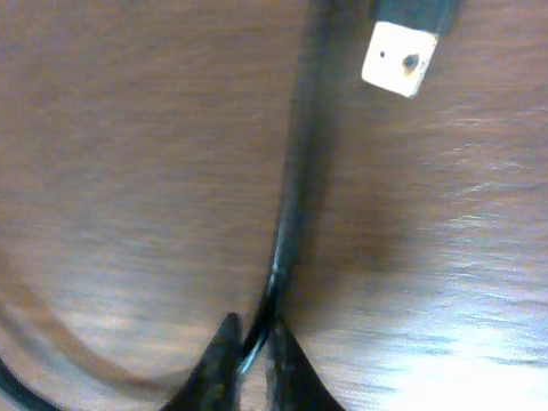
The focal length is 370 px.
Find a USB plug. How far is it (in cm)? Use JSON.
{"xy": [412, 21], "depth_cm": 8.4}
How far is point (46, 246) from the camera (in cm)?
11.8
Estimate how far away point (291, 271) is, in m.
0.100
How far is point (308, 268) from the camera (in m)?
0.099
